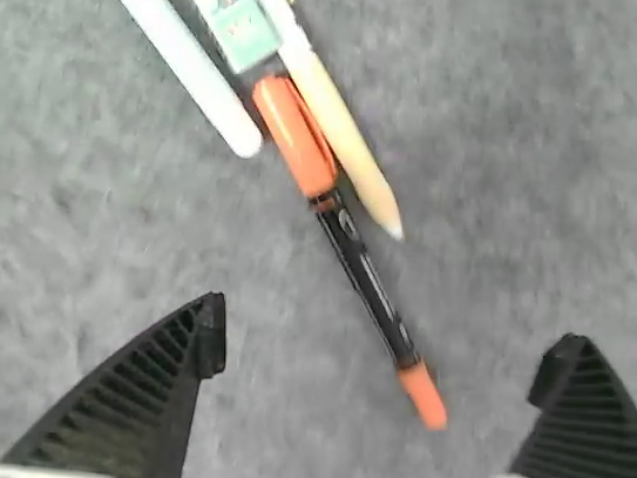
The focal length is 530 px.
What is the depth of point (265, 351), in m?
0.20
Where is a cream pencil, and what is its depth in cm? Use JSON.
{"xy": [344, 154], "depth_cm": 18.7}
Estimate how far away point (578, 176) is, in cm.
20.0
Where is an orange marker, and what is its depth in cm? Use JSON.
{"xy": [296, 136], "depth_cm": 18.1}
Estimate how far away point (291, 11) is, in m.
0.18
